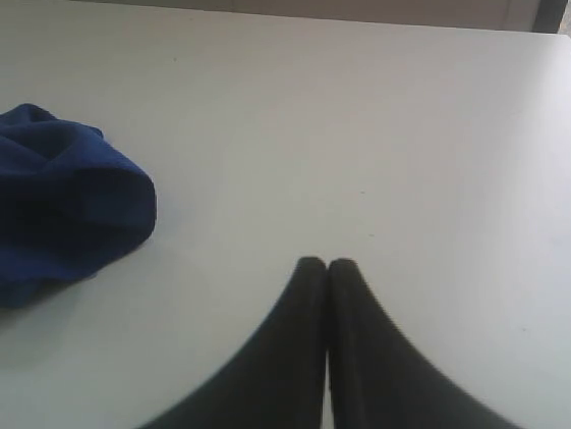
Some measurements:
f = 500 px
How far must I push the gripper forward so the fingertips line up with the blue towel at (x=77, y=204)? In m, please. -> 0.201 meters
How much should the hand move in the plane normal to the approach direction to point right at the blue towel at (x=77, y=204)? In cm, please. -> Left 15.9 centimeters / down 6.9 centimeters
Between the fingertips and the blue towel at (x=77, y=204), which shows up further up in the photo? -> The blue towel at (x=77, y=204)
